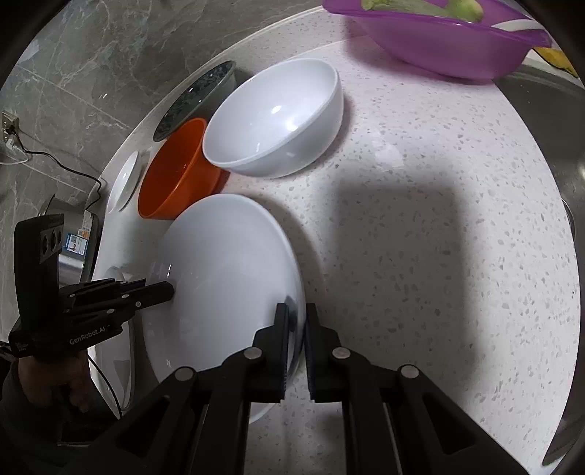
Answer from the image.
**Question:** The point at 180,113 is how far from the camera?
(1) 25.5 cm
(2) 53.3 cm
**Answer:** 1

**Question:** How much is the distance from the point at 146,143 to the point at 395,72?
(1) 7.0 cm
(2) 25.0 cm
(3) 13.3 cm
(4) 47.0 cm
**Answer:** 4

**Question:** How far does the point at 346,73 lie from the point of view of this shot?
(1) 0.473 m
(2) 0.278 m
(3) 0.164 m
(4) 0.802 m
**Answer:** 3

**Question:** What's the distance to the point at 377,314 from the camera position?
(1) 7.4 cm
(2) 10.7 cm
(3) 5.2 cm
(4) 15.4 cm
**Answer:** 2

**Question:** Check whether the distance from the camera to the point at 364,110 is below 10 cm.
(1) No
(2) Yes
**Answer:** 1

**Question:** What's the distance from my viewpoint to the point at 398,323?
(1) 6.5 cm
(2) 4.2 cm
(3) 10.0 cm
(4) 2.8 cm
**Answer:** 3

